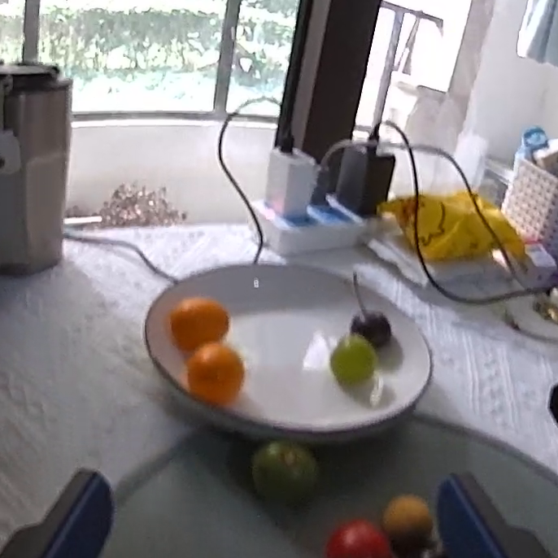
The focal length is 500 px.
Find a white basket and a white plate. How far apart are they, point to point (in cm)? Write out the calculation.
White basket: at (551, 211), depth ≈ 46.2 cm
White plate: at (289, 314), depth ≈ 36.5 cm
Gap across the image ≈ 31.5 cm
Depth gap = 46.2 - 36.5 = 9.7 cm
Straight-line distance = sqrt(gap across the image^2 + depth gap^2) = sqrt(31.5^2 + 9.7^2) = 33.0 cm
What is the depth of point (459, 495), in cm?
10.1
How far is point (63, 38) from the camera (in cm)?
144.3
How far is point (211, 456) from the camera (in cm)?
25.6
